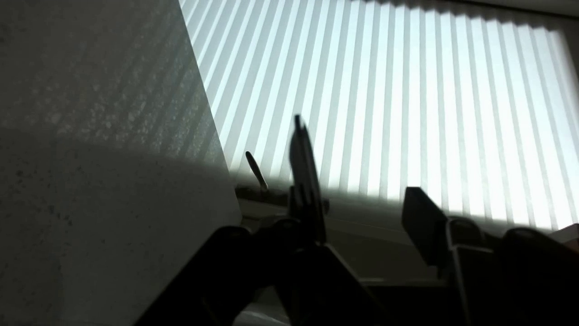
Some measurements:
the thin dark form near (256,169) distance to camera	0.81m
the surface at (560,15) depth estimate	1.16m
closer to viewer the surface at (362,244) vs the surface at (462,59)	the surface at (362,244)
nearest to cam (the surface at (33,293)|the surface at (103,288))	the surface at (33,293)
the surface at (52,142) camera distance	0.16m
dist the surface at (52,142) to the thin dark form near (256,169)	0.64m
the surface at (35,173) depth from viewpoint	0.16m
